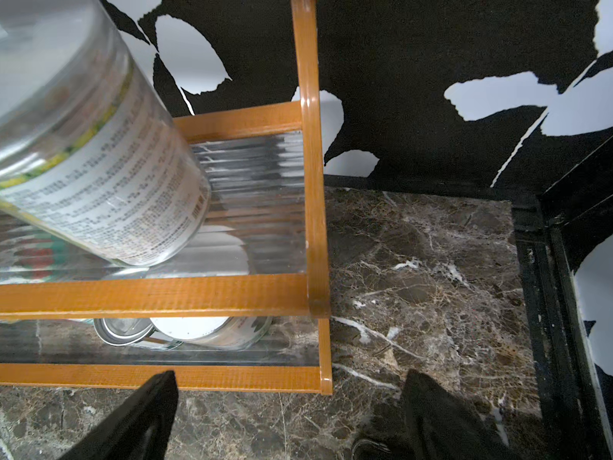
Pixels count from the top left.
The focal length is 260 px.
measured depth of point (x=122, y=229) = 0.11 meters
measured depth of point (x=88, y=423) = 0.25 meters
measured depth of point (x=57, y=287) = 0.14 meters
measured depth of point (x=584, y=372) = 0.28 meters
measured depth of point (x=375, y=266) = 0.30 meters
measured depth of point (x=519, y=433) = 0.23 meters
